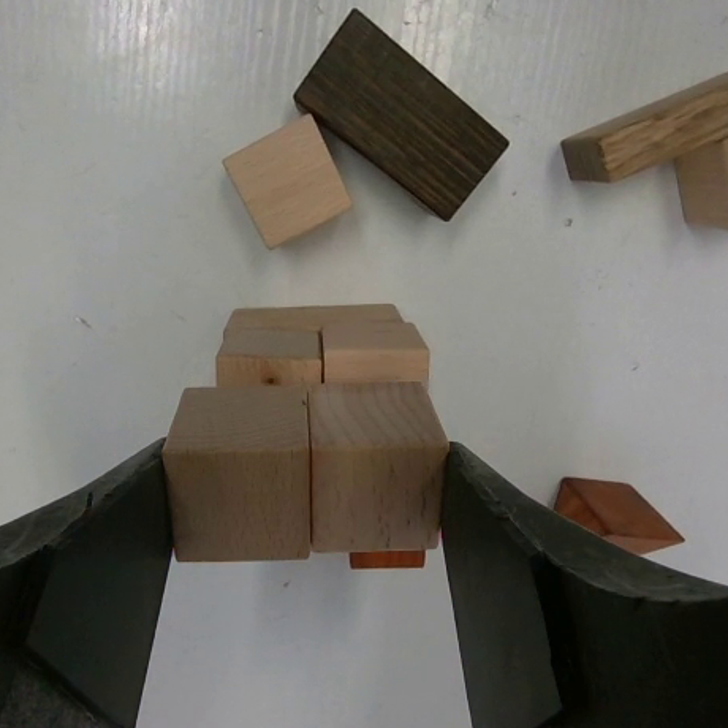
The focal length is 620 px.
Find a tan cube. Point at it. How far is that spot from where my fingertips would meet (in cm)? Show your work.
Where the fingertips would meet: pixel (310, 453), depth ≈ 14.9 cm
Tan cube: pixel (236, 443), depth ≈ 13.0 cm
Forward = object depth - fingertip depth = 13.0 - 14.9 = -1.9 cm
Right of the fingertips ≈ -1.5 cm
Down from the fingertips ≈ -0.4 cm
Straight-line distance = sqrt(forward^2 + right^2 + down^2) = sqrt((-1.9)^2 + (-1.5)^2 + (-0.4)^2) = 2.5 cm
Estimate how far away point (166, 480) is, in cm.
13.2
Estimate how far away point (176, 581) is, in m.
0.266
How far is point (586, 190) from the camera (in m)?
0.219
